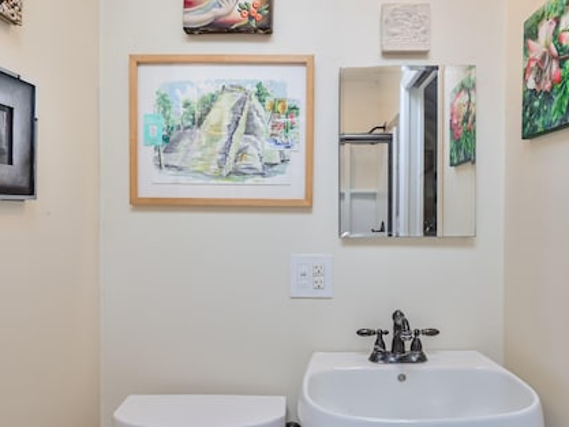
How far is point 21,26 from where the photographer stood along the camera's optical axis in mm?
1085

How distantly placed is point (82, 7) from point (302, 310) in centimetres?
108

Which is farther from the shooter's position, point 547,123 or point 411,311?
point 411,311

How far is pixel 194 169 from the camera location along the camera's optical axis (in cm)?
141

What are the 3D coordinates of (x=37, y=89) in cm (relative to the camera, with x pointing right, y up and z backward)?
(-59, 30, -115)

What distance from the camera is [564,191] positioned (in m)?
1.03

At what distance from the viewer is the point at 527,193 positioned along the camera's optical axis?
1.21 m

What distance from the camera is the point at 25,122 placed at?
3.50 ft

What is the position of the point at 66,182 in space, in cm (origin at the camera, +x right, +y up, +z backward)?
(-58, 8, -127)

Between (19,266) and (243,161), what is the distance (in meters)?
0.64

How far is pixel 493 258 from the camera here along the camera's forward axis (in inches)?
53.6

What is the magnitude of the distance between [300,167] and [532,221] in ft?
2.18

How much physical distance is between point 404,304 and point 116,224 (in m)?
0.92

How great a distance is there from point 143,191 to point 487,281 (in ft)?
3.56

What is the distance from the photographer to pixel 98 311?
144cm

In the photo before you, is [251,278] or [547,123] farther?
[251,278]

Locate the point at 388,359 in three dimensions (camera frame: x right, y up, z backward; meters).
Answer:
(0.29, -0.41, -1.26)

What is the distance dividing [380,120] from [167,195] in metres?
0.68

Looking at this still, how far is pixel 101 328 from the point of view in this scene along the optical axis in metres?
1.44

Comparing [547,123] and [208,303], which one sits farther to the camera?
[208,303]

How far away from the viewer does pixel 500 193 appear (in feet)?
4.49
